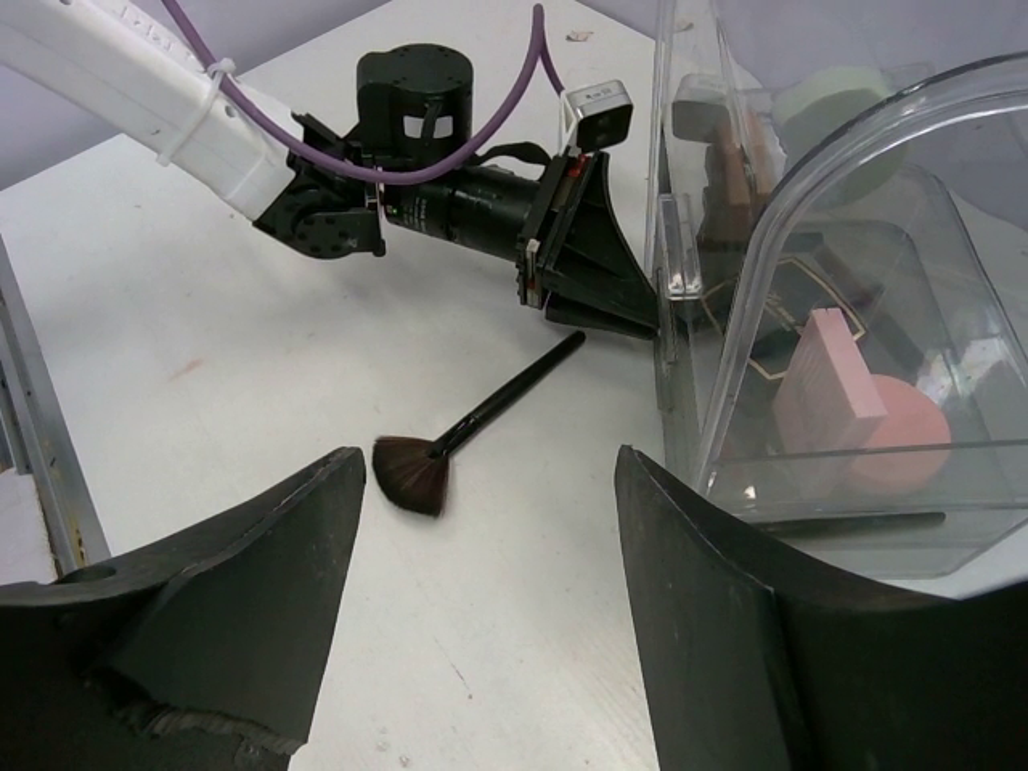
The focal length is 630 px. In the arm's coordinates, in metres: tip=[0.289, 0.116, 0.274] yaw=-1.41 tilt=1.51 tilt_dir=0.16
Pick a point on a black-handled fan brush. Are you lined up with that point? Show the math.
Black-handled fan brush: pixel (412, 466)
Spot straight below the gripper: (552, 685)
Gap right in the image ≈ -0.093 m
Gap up in the image ≈ 0.141 m
Image right, in the arm's axes = (cos(yaw), sin(yaw)) = (cos(-1.41), sin(-1.41)) = (0.160, -0.987)
Image up, in the arm's axes = (-sin(yaw), cos(yaw)) = (0.987, 0.160)
Move = gap right × image right + gap up × image up = -0.093 × (0.160, -0.987) + 0.141 × (0.987, 0.160) = (0.124, 0.114) m
New position = tip + move = (0.289, 0.116) + (0.124, 0.114) = (0.413, 0.230) m
Length of the move = √(0.124² + 0.114²) = 0.168 m
Lined up (within 0.02 m)? 0.168 ≥ 0.02, so no
